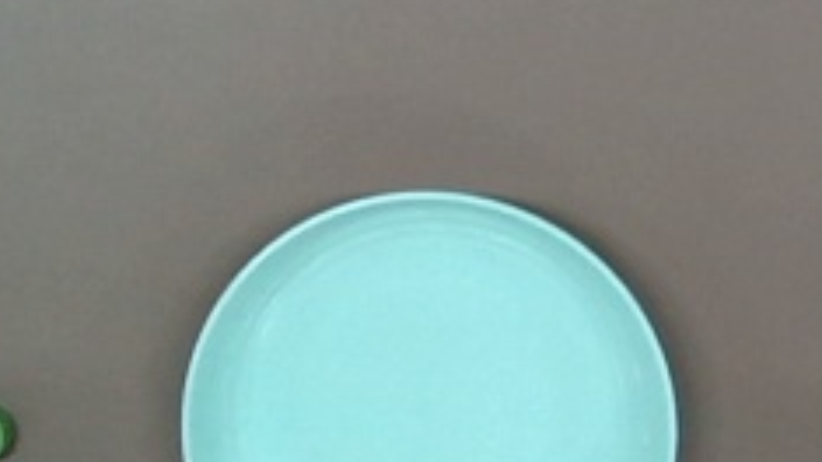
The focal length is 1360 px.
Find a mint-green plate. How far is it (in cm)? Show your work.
Pixel: (431, 404)
Edges: (183, 430), (673, 430)
Size in the image = 673 - 183 = 490 px
Physical size ~ 19.7 cm
Distance from the camera = focal length * physical size / size in the image = 1360 * 19.7 / 490 = 54.7 cm
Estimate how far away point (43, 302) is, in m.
0.56
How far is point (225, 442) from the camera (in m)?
0.56
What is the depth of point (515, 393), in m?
0.56
